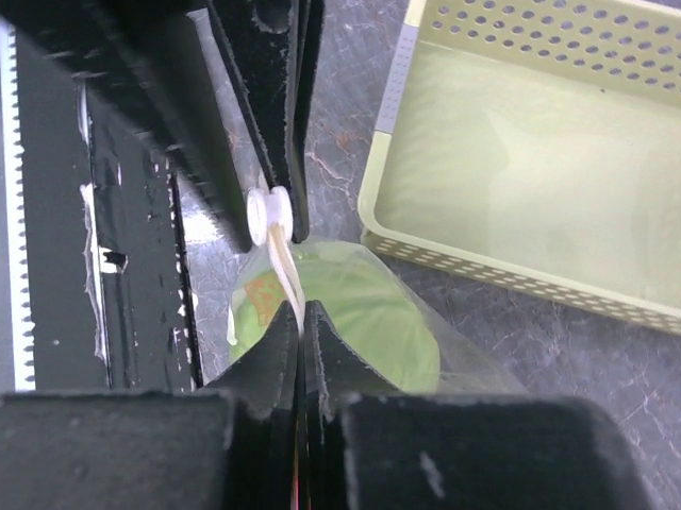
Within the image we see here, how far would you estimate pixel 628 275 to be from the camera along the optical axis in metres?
0.375

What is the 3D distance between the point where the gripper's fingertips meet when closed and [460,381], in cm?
23.6

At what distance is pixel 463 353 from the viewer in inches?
13.87

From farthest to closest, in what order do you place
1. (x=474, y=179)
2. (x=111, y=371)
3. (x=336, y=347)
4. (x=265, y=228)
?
(x=474, y=179) > (x=111, y=371) > (x=265, y=228) > (x=336, y=347)

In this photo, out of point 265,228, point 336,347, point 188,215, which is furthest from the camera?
point 188,215

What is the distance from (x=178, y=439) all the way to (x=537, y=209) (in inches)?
15.29

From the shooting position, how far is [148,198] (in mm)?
349

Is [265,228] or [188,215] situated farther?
[188,215]

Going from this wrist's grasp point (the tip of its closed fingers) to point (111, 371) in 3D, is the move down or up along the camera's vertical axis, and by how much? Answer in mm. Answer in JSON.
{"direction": "down", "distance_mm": 68}

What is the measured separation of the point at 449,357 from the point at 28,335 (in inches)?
12.30

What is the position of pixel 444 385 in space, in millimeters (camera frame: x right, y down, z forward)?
(76, 97, 346)

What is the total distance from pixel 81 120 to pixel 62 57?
31.2 centimetres

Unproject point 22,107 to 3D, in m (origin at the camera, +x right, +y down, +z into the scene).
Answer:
(-0.256, -0.119, 0.351)

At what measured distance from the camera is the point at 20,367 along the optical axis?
315 millimetres

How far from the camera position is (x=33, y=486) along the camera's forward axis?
0.029 m

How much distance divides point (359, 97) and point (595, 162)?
201mm

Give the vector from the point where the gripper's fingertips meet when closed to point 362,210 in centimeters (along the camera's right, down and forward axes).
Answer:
(2.5, -4.4, 12.8)

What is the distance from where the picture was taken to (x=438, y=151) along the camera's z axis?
379 millimetres

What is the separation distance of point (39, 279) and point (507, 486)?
0.379 m

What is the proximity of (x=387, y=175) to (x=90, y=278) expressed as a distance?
0.242m

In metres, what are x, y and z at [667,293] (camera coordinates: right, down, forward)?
(0.254, 0.030, 0.375)

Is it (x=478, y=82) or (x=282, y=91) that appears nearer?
(x=282, y=91)

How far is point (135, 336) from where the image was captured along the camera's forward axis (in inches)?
12.94

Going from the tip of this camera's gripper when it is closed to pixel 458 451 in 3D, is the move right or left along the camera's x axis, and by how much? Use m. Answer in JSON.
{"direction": "right", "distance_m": 0.021}

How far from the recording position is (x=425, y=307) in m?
0.356

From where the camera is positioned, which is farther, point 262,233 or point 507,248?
point 507,248

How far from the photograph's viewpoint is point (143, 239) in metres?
0.343
